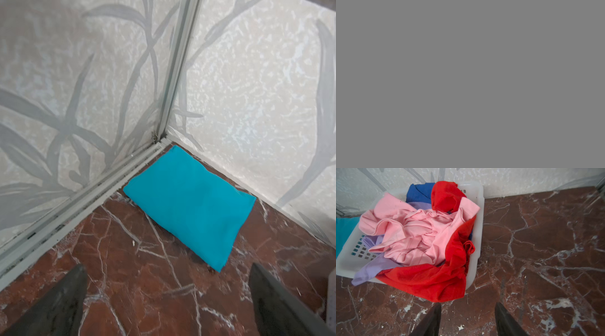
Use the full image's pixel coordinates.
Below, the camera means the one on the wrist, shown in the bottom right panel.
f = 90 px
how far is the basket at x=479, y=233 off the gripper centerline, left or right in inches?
right 1.0
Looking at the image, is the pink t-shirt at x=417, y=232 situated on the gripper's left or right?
left
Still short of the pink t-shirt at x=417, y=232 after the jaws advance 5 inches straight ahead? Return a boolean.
true
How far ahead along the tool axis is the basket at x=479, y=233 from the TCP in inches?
4.8
